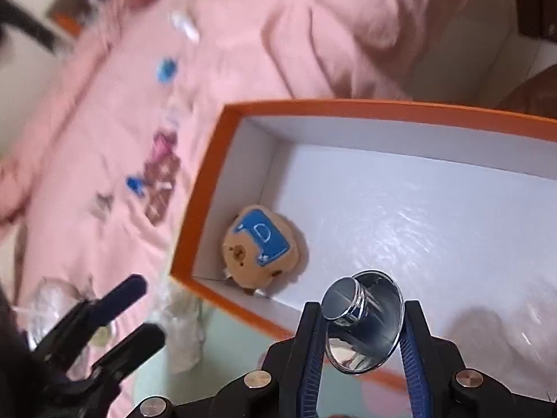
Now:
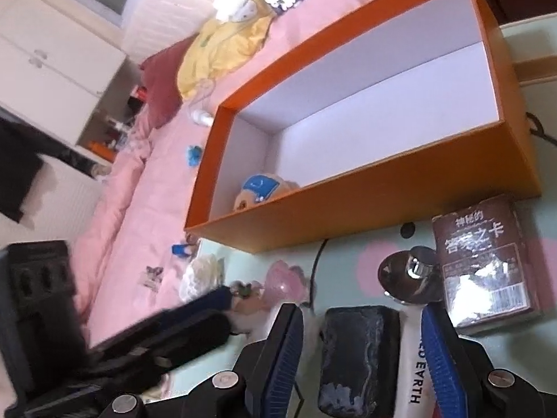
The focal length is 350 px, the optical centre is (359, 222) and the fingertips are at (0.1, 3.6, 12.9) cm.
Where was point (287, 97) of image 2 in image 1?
[314, 127]
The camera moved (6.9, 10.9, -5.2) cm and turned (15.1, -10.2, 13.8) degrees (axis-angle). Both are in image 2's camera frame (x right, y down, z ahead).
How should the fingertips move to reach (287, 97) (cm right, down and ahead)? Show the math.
Same point in image 1: (314, 127)
Lens distortion: small
Corrected for the turn = (314, 127) rotated by (-15.1, 10.2, -13.8) degrees = (367, 227)
Shift in y = 227 - 97 = 130 px
Pixels from centre = 227 - 222 = 5 px
Depth = (focal length * move down - pixels from centre * move ahead) / shift = (350 * 10.9 - 5 * (-5.2)) / 130 = (3815 - (-26)) / 130 = 3841 / 130 = 29.5 cm
Right of the camera: about -6.5 cm
Down from the camera: about -11.2 cm
From the fingertips = (right, down, depth) - fingertips = (-6.5, -11.2, 29.5) - (0.1, 3.6, 12.9) = (-6.6, -14.8, 16.6) cm
Would closing now pinch that exact spot? no
